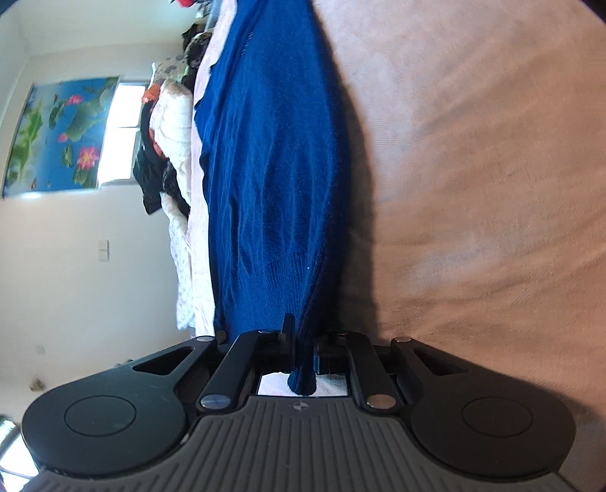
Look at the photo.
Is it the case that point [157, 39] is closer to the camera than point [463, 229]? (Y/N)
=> N
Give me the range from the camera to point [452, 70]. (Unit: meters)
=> 0.071
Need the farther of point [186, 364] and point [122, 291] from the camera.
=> point [122, 291]
